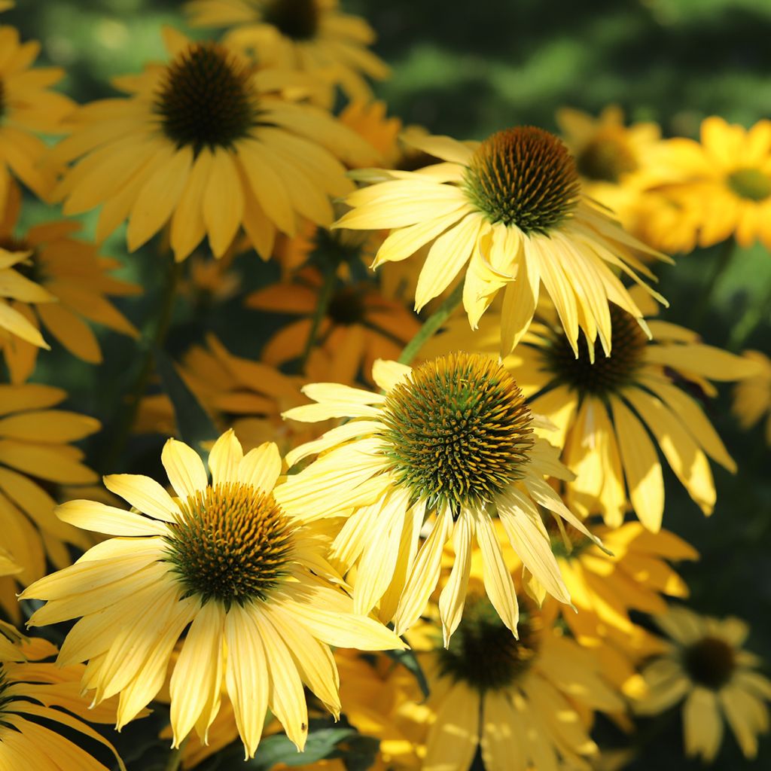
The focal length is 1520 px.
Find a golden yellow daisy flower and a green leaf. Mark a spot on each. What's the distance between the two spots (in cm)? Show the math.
Golden yellow daisy flower: at (205, 591), depth ≈ 34.1 cm
Green leaf: at (185, 406), depth ≈ 40.3 cm
Offset across the image ≈ 4.3 cm
Depth offset = 40.3 - 34.1 = 6.2 cm
Straight-line distance = √(offset across the image² + depth offset²) = √(4.3² + 6.2²) = 7.5 cm
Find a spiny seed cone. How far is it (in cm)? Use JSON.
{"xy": [457, 429], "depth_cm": 35.5}
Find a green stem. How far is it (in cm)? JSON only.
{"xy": [146, 367], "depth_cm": 45.9}
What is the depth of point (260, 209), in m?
0.430
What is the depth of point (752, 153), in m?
0.594
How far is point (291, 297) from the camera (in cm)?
49.9
